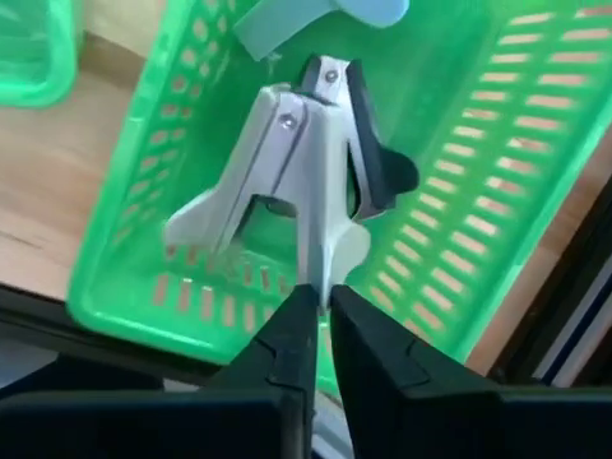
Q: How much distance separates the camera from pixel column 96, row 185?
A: 14.4 cm
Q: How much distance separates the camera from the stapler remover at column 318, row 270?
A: 10.7 cm
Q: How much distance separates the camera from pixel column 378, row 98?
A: 15.6 cm
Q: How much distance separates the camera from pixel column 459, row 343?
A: 13.4 cm
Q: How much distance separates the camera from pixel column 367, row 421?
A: 7.3 cm
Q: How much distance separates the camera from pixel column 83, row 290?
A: 10.0 cm
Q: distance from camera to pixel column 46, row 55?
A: 13.0 cm
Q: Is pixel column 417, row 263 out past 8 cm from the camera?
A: yep
